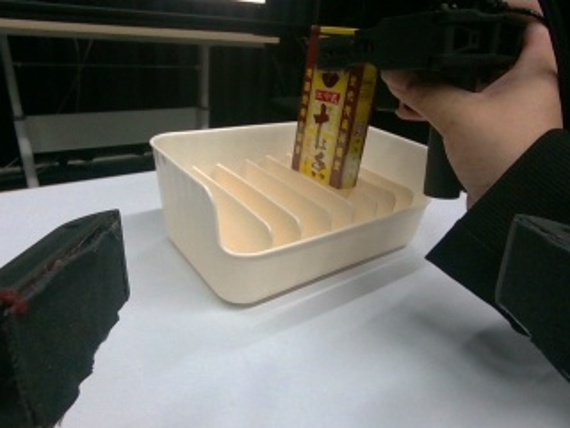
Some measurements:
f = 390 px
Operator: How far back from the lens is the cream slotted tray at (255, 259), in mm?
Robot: Around 253 millimetres
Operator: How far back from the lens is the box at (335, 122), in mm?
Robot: Around 309 millimetres
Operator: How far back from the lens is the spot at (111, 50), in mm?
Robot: Around 1763 millimetres
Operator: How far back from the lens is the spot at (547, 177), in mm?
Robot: Around 196 millimetres
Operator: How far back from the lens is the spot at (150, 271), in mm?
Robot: Around 306 millimetres
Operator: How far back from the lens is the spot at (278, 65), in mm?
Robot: Around 2407 millimetres
